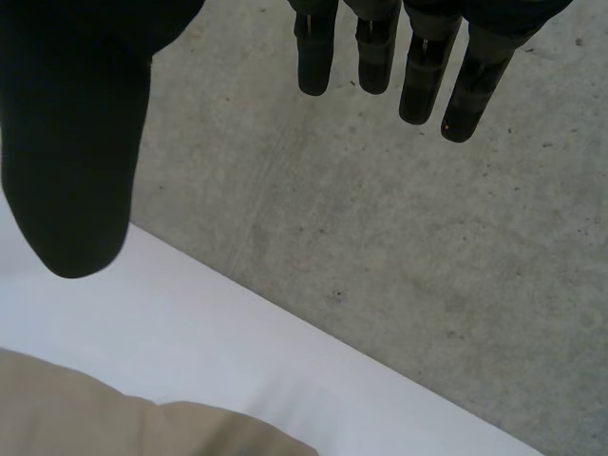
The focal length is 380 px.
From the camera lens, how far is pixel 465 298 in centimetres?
62.2

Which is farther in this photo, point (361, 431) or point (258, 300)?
point (258, 300)

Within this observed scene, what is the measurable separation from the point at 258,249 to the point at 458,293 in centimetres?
36.4

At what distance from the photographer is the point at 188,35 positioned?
0.73 metres

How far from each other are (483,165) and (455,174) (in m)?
0.04

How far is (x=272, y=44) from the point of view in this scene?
2.239 ft

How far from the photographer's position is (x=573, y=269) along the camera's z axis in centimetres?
57.2

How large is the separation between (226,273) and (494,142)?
53.0 centimetres

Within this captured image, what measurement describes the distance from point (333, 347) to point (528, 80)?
53.3 cm

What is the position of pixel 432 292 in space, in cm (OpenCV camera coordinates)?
(22.5, 11.5, 63.6)

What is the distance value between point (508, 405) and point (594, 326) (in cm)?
18.4

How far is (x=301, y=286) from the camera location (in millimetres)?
703

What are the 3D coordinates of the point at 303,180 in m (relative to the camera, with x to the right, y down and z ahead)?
(0.005, -0.080, 0.686)

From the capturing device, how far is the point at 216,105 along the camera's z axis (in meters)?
0.72

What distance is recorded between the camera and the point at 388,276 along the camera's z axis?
656 mm

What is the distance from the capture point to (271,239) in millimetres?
713

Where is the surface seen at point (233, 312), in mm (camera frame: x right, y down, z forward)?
(-117, 151, 649)

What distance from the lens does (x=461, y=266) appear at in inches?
24.41

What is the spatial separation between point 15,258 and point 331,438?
0.54 metres
